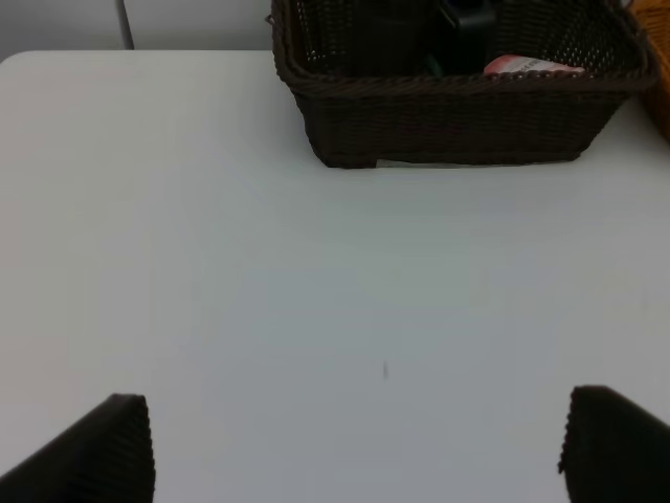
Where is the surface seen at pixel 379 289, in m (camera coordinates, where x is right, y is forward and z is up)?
(0.028, 0.463, -0.025)

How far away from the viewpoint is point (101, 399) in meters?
0.400

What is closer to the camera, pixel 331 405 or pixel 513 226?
pixel 331 405

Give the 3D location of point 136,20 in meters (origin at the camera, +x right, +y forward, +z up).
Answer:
(-0.205, 0.644, 0.236)

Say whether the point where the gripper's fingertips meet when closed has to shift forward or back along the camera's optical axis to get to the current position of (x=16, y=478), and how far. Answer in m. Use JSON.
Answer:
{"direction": "back", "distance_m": 0.035}

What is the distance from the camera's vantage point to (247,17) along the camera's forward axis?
2.132ft

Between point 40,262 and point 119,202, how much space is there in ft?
0.250

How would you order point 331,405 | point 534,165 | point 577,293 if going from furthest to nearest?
point 534,165
point 577,293
point 331,405

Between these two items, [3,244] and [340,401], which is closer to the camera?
[340,401]

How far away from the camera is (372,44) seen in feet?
1.766

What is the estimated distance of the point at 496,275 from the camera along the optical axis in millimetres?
477

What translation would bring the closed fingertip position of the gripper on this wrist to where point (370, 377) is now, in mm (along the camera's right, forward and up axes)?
(16, 293, -50)

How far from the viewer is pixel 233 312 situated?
445 millimetres

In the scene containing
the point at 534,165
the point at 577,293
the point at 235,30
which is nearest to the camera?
the point at 577,293

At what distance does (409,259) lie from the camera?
0.483 metres

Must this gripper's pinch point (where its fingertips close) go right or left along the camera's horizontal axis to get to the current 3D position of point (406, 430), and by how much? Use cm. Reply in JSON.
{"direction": "right", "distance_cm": 3.8}

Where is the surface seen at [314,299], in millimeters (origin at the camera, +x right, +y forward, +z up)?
(-19, 456, -31)

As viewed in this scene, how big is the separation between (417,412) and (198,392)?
0.139 meters

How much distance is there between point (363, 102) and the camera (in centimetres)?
47.0

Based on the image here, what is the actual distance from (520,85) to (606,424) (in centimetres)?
39.9

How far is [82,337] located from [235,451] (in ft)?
0.439

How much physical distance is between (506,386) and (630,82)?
0.243 meters

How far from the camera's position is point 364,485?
37.2 cm

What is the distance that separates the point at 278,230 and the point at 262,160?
0.082 meters

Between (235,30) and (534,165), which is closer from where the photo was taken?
(534,165)

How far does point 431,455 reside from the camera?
385 millimetres

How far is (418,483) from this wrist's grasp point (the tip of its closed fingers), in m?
0.274
